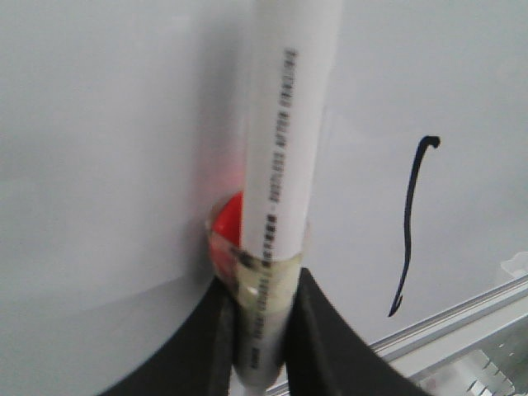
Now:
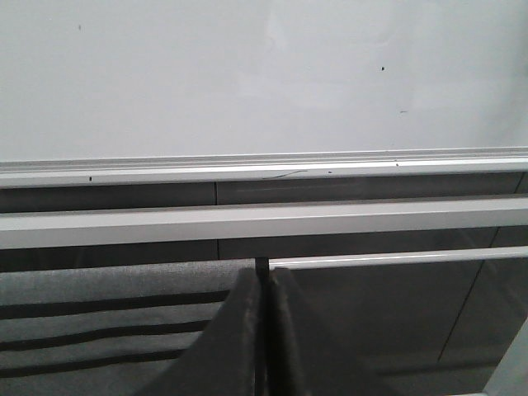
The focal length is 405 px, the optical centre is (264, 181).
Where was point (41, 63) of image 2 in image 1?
out of view
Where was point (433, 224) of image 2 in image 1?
out of view
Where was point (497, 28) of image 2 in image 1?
[74, 320]
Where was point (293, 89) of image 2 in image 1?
out of view
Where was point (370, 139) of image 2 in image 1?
out of view
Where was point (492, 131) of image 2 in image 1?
out of view
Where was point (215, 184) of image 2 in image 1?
out of view
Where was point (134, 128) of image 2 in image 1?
out of view
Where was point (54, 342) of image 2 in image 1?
out of view
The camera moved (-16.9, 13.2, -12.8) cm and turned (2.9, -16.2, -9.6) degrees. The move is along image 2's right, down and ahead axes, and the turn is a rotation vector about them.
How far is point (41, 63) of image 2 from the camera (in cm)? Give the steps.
Same point in image 1: out of view, so can't triangulate
Depth ≈ 25.2 cm
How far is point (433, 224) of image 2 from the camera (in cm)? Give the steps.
Same point in image 1: out of view, so can't triangulate
Depth ≈ 32.8 cm
